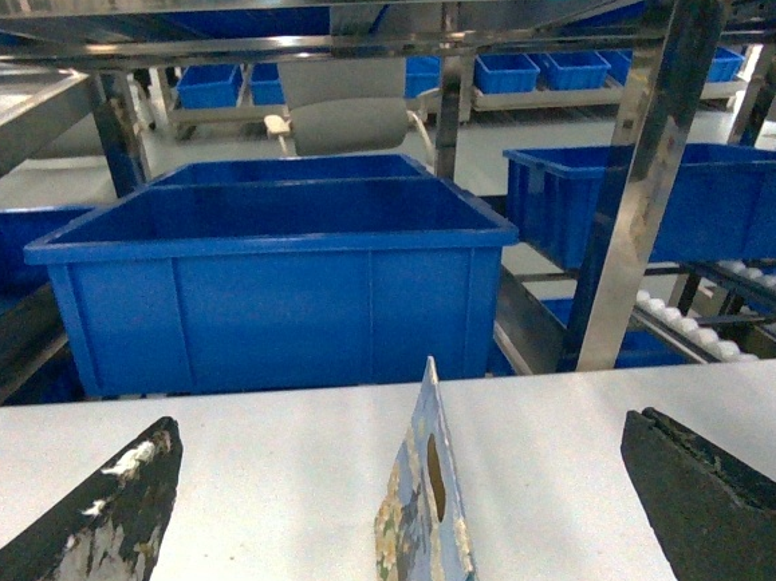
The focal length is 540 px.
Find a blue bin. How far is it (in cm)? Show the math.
Location: (241, 287)
Endpoints: (57, 295), (497, 276)
Size in the image = √((497 - 57)² + (295 - 276)²) = 440 px
Physical size ≈ 42.8 cm
Depth = focal length · physical size / size in the image = 540 · 42.8 / 440 = 52.5 cm
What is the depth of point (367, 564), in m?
0.358
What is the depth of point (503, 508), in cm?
39.3
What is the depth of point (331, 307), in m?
0.536
